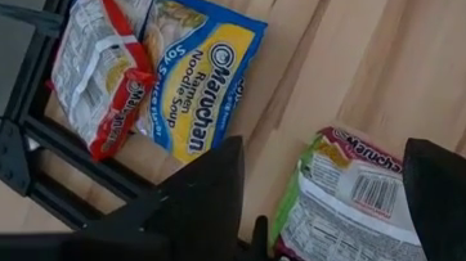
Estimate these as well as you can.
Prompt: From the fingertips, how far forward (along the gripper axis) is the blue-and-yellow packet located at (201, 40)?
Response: 230 millimeters

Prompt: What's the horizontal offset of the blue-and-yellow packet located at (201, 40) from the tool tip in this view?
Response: left: 83 millimeters

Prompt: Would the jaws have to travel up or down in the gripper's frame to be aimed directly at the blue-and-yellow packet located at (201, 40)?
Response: down

